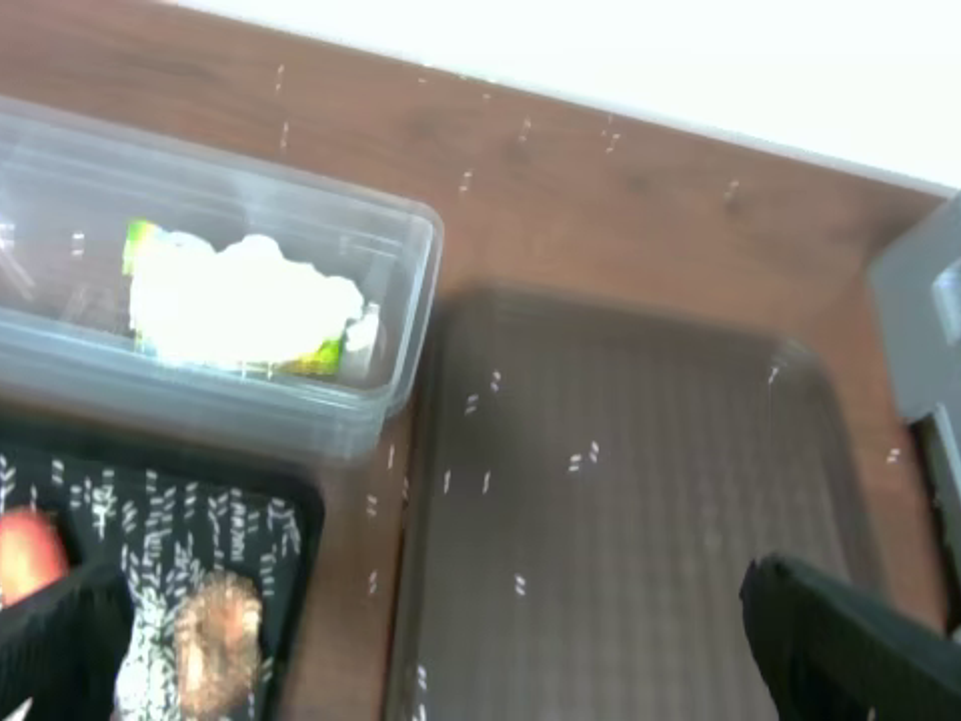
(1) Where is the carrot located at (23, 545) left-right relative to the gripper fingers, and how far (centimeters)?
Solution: Left: 19.9 centimeters.
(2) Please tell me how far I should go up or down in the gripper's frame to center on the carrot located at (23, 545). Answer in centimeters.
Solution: Down: 14.3 centimeters.
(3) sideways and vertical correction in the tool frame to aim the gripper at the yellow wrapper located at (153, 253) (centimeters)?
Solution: Left: 16.7 centimeters, then down: 3.8 centimeters.
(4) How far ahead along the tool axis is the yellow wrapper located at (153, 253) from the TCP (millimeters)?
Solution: Roughly 296 millimeters.
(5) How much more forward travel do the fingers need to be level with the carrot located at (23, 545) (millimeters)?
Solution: Roughly 167 millimeters.
